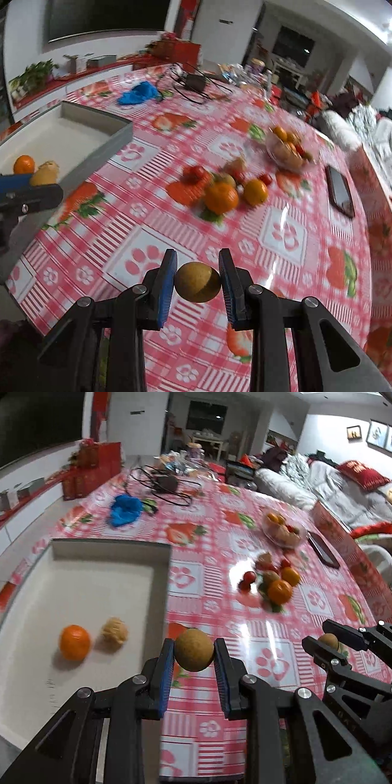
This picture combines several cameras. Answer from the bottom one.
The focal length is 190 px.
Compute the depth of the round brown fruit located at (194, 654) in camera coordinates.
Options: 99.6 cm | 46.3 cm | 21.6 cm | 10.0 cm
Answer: 10.0 cm
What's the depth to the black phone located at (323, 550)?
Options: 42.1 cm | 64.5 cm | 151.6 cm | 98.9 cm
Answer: 42.1 cm
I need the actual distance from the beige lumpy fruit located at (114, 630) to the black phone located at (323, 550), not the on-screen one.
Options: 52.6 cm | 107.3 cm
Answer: 52.6 cm
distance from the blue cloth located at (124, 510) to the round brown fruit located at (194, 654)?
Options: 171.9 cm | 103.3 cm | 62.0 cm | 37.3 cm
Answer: 37.3 cm
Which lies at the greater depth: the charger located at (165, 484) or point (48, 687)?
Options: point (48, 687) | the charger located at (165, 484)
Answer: the charger located at (165, 484)
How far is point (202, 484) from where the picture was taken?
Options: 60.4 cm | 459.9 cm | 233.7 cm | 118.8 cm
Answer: 60.4 cm
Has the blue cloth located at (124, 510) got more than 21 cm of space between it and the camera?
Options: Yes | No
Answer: Yes
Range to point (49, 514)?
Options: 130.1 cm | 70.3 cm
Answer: 130.1 cm
